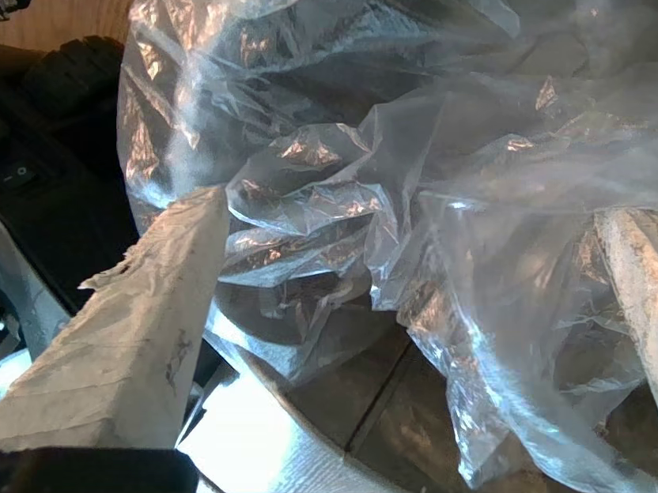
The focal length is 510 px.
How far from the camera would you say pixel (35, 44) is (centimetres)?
About 67.2 cm
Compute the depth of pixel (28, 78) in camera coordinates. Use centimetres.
About 47.9 cm
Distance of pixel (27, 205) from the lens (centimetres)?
About 39.6 cm
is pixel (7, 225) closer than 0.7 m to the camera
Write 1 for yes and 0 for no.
1
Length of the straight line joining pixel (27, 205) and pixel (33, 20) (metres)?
About 0.380 m
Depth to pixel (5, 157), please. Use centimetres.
About 41.4 cm
